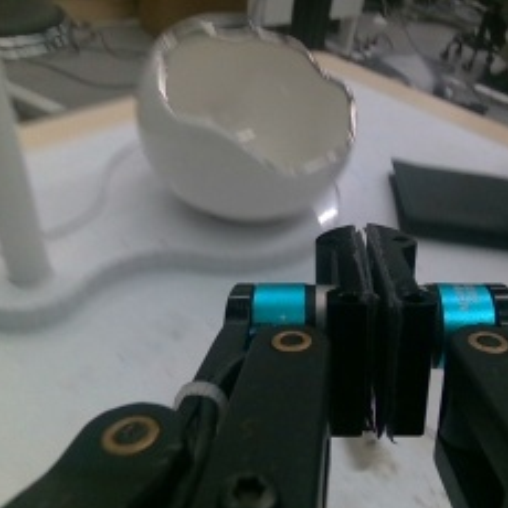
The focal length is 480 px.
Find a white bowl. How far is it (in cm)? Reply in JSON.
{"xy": [244, 113], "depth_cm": 33.7}
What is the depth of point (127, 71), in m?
2.070
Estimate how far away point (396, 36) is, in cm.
315.6
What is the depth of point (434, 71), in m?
2.084
